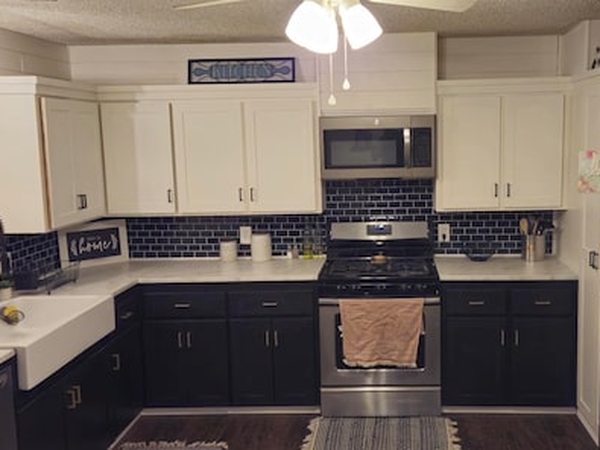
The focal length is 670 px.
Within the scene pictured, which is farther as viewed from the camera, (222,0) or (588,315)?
(588,315)

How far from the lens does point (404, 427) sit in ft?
12.8

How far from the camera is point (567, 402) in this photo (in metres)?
3.90

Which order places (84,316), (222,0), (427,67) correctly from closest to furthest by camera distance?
(222,0), (84,316), (427,67)

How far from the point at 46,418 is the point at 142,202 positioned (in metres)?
1.66

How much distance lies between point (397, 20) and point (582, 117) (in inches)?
46.6

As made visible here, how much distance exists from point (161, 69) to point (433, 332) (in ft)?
8.11

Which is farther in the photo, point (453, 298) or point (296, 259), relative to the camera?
point (296, 259)

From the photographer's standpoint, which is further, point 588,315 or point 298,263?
point 298,263

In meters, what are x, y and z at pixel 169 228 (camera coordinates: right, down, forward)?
(-0.90, 0.03, 4.79)

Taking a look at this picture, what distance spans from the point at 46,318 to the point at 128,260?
46.1 inches

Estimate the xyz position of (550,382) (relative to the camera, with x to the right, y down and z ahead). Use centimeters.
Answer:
(150, 94, 389)

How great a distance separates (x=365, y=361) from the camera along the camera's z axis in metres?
3.98

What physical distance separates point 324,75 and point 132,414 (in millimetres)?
2344

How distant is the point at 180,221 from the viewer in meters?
4.78

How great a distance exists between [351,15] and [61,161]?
247 cm

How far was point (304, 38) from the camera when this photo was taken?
1859 mm

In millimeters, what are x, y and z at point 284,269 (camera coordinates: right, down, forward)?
(-92, 282, 4274)

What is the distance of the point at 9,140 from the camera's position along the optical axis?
3.70m

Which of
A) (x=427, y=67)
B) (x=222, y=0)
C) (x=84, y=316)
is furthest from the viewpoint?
(x=427, y=67)

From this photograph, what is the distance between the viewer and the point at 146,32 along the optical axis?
4.09 metres

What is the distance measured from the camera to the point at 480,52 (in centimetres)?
430

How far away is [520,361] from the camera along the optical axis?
3903mm
